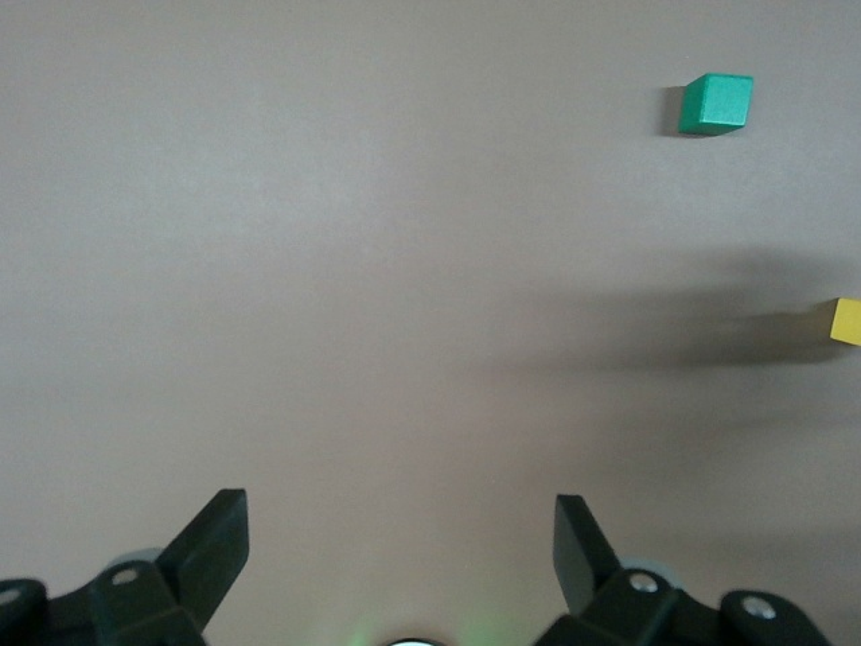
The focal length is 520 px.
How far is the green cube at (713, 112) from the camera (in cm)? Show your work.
Actual size ~ 6.5 cm
Endpoints: (712, 135), (717, 72)
Apparent size = sqrt((717 - 712)**2 + (135 - 72)**2) = 63 px
Depth = focal length * actual size / apparent size = 520 * 6.5 / 63 = 53.7 cm
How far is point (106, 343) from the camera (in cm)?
63.5
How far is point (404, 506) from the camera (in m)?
0.669
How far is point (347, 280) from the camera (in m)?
0.618
